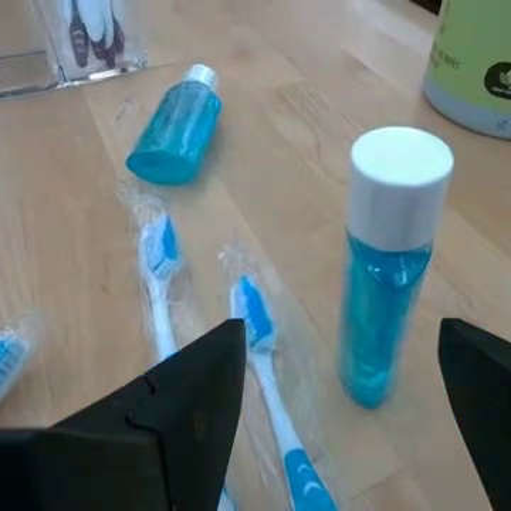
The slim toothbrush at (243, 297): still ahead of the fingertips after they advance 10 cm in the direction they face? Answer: No.
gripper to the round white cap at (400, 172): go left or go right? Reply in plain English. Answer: That's right.
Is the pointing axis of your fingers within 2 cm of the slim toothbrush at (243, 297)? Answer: No.
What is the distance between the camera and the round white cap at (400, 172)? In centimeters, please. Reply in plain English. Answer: 9.5 cm or so.
